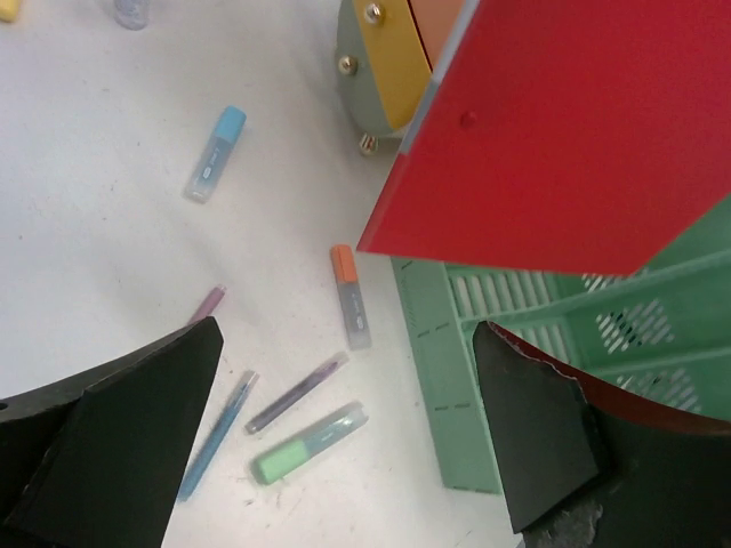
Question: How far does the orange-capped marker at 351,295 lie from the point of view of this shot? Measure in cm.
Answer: 48.5cm

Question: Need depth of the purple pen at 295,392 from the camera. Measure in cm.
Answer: 43.4cm

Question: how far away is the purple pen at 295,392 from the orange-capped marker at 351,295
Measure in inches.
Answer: 4.6in

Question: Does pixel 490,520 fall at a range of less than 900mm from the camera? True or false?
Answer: true

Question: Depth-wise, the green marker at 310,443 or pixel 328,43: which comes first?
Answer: the green marker at 310,443

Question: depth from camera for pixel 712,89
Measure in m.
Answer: 0.228m

